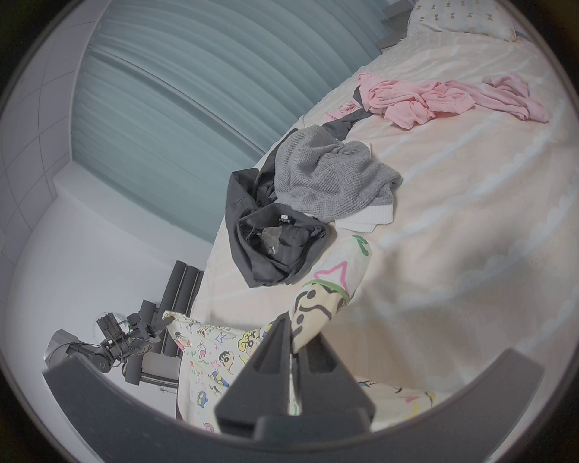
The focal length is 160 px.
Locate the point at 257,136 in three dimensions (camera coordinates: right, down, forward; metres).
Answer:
(-0.269, -0.810, 1.185)

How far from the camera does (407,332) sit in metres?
0.10

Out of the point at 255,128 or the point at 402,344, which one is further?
the point at 255,128

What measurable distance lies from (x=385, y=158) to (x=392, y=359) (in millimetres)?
265

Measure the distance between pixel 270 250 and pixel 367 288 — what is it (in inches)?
5.89

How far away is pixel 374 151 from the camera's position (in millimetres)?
241

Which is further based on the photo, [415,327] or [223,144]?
[223,144]

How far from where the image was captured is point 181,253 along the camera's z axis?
1913mm

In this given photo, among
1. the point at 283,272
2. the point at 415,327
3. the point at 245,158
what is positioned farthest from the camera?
the point at 245,158

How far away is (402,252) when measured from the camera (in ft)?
0.46

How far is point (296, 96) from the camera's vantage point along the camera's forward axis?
3.136ft

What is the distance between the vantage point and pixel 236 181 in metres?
0.32

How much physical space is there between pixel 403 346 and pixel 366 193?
0.16 metres

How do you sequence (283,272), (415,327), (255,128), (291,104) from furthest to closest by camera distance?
(255,128) → (291,104) → (283,272) → (415,327)

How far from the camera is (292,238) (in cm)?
23.4

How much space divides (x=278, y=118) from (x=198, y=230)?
5.991ft

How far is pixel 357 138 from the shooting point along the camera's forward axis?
0.970ft

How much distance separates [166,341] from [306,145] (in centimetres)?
218.8

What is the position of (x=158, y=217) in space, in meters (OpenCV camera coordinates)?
(-1.874, -0.206, 1.829)

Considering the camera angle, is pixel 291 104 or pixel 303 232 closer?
pixel 303 232

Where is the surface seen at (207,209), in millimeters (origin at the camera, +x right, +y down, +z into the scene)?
(-1021, -284, 1824)

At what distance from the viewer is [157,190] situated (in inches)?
59.82

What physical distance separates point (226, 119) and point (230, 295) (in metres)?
1.32
